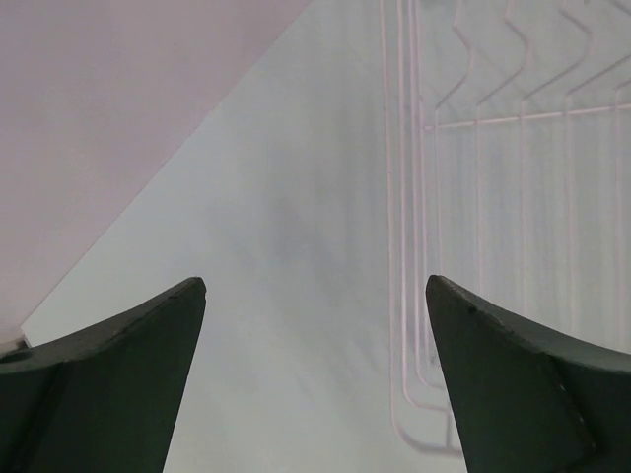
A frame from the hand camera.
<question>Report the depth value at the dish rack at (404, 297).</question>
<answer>327 millimetres.</answer>
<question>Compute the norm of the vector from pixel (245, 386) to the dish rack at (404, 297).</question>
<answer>181 millimetres.</answer>
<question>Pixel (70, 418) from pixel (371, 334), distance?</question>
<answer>285 millimetres.</answer>
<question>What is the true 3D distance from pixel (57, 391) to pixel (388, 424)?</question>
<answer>316 millimetres.</answer>
